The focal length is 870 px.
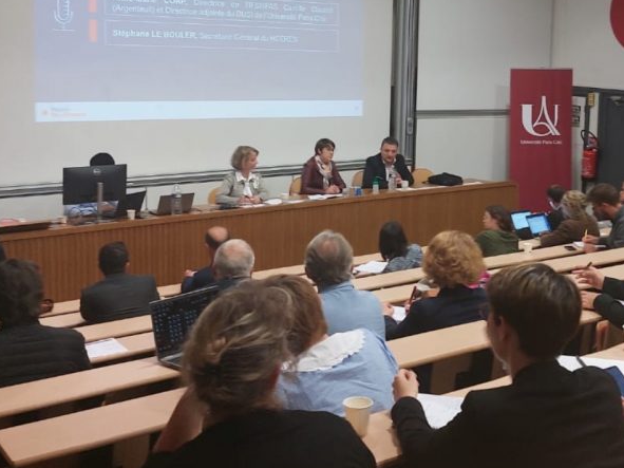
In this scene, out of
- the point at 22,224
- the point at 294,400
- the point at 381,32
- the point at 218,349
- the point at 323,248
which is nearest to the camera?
the point at 218,349

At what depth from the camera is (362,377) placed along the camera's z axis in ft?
8.12

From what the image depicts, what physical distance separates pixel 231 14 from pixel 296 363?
6591 millimetres

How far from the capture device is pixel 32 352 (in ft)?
10.4

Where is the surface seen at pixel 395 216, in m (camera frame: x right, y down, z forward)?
(0.74, -0.16, 7.71)

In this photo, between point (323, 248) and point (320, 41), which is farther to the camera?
point (320, 41)

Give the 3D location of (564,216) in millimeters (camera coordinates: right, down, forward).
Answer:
(1875, -131, 6333)

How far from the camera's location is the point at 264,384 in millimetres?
1652

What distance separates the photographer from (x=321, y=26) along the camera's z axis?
354 inches

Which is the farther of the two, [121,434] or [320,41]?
[320,41]

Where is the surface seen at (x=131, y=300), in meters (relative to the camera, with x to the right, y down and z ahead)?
(-0.87, 0.32, 4.35)

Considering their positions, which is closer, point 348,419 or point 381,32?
point 348,419

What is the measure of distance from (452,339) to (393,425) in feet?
3.26

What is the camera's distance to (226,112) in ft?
28.3

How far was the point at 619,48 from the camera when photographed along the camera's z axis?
387 inches

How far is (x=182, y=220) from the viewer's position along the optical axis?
262 inches

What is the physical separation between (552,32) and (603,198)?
5448mm

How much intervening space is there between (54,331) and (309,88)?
6.17 metres

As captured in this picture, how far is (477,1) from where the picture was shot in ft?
32.5

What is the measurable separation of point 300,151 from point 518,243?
12.6ft

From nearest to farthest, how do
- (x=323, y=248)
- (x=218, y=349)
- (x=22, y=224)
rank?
1. (x=218, y=349)
2. (x=323, y=248)
3. (x=22, y=224)

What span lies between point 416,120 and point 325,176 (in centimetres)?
233

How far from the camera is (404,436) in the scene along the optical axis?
2.03 metres
